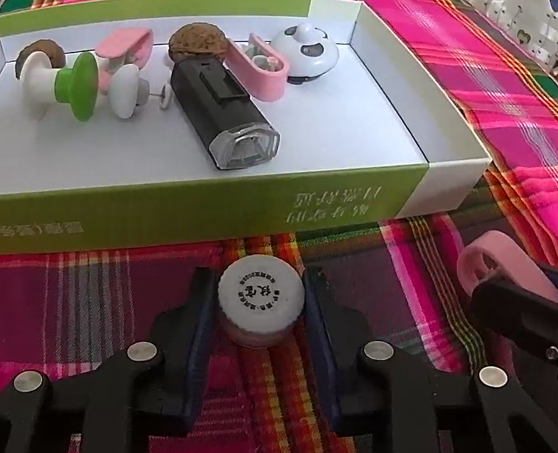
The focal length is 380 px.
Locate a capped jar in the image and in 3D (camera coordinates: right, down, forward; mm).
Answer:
(261, 298), at (-5, 22, 113)

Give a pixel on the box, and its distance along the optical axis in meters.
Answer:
(158, 216), 0.117 meters

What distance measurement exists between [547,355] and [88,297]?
0.504 feet

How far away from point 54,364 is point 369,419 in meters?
0.098

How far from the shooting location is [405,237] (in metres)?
0.157

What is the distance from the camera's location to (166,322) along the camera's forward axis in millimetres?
93

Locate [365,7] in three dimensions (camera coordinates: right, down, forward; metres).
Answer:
(0.058, -0.138, 0.211)

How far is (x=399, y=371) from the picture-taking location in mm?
75

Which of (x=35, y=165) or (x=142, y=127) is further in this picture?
(x=142, y=127)

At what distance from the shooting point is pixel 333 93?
0.672 ft

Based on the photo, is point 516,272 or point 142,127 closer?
point 516,272

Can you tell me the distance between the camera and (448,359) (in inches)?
5.03

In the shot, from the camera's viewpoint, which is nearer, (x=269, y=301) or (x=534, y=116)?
(x=269, y=301)

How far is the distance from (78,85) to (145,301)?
0.334 ft

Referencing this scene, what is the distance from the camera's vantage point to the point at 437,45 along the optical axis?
27.4cm

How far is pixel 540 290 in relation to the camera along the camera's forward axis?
0.375 ft

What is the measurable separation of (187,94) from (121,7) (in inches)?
3.23

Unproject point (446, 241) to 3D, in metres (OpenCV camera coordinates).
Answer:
(0.074, 0.008, 0.159)

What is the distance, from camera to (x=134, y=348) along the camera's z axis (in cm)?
8.0
